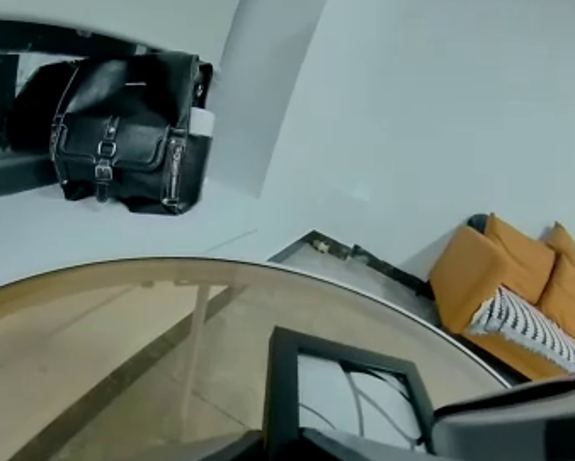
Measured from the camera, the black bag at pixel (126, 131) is 37.7 cm away.
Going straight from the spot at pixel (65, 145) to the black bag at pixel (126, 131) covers 10.4 cm.
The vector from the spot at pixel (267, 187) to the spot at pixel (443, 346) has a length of 59.7 cm.
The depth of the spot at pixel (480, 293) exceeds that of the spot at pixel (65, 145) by 53.9 cm.
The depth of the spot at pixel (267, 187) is 73.6 cm.
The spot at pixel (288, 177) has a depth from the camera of 84.7 cm.
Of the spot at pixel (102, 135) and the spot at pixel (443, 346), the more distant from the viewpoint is the spot at pixel (102, 135).
